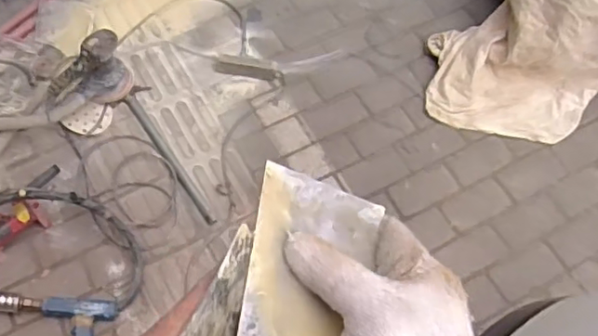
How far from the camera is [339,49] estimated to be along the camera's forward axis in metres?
1.787

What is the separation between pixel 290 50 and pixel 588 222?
3.008 ft

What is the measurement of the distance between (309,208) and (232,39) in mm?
1452

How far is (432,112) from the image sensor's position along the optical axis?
5.751ft

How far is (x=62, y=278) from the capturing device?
1361 mm

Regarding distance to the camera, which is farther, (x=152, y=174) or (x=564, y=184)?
(x=564, y=184)

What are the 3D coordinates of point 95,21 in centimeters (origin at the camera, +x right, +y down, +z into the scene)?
(-59.6, -43.0, 164.2)

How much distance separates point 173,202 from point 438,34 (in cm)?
94.0

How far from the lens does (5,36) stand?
5.011 feet

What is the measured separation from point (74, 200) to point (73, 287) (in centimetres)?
21.6

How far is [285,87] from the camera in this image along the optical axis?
5.517ft

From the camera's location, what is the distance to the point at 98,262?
4.518 ft

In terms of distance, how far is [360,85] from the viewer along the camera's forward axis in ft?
5.716

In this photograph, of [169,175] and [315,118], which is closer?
[169,175]

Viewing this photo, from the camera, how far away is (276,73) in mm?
1687

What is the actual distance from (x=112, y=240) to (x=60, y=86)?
41.3 cm

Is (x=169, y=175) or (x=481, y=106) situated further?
(x=481, y=106)

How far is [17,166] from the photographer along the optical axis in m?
1.428

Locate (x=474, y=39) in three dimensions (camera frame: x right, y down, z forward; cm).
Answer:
(49.0, -37.0, 177.5)

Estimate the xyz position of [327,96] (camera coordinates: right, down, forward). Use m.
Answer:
(0.076, -0.204, 1.706)

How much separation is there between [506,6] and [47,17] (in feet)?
4.296
